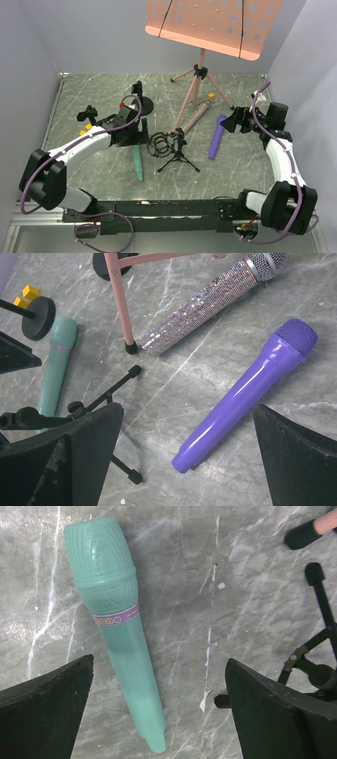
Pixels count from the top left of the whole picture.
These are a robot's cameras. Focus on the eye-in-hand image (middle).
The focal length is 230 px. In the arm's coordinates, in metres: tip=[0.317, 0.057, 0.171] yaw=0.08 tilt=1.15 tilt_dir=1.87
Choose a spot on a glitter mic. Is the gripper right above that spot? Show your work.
Glitter mic: at (205, 306)
Spot straight below the gripper: (243, 419)
Offset right in the picture ~ -0.041 m
Offset up in the picture ~ 0.151 m
Picture right, in the arm's axes = (cos(yaw), sin(yaw)) = (cos(0.08), sin(0.08)) = (0.997, 0.080)
Picture up, in the arm's axes = (-sin(yaw), cos(yaw)) = (-0.080, 0.997)
Move = offset right * picture right + offset up * picture up = -0.041 * (0.997, 0.080) + 0.151 * (-0.080, 0.997) = (-0.053, 0.147) m
New position = tip + move = (0.317, 0.057) + (-0.053, 0.147) = (0.264, 0.204) m
Distance to move = sqrt((-0.053)**2 + 0.147**2) = 0.156 m
Lined up (within 0.02 m)? 0.156 >= 0.02, so no
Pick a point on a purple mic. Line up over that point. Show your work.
Purple mic: at (247, 396)
Spot straight below the gripper: (243, 419)
Offset right in the picture ~ 0.008 m
Offset up in the picture ~ 0.024 m
Picture right, in the arm's axes = (cos(yaw), sin(yaw)) = (cos(0.08), sin(0.08)) = (0.997, 0.080)
Picture up, in the arm's axes = (-sin(yaw), cos(yaw)) = (-0.080, 0.997)
Move = offset right * picture right + offset up * picture up = 0.008 * (0.997, 0.080) + 0.024 * (-0.080, 0.997) = (0.006, 0.025) m
New position = tip + move = (0.317, 0.057) + (0.006, 0.025) = (0.323, 0.082) m
Distance to move = sqrt(0.006**2 + 0.025**2) = 0.026 m
Lined up before the move (within 0.02 m)? 0.026 >= 0.02, so no
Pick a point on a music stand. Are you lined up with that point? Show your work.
Music stand: at (117, 300)
Spot straight below the gripper: (243, 419)
Offset right in the picture ~ -0.137 m
Offset up in the picture ~ 0.150 m
Picture right, in the arm's axes = (cos(yaw), sin(yaw)) = (cos(0.08), sin(0.08)) = (0.997, 0.080)
Picture up, in the arm's axes = (-sin(yaw), cos(yaw)) = (-0.080, 0.997)
Move = offset right * picture right + offset up * picture up = -0.137 * (0.997, 0.080) + 0.150 * (-0.080, 0.997) = (-0.149, 0.139) m
New position = tip + move = (0.317, 0.057) + (-0.149, 0.139) = (0.168, 0.196) m
Distance to move = sqrt((-0.149)**2 + 0.139**2) = 0.204 m
Lined up (within 0.02 m)? 0.204 >= 0.02, so no
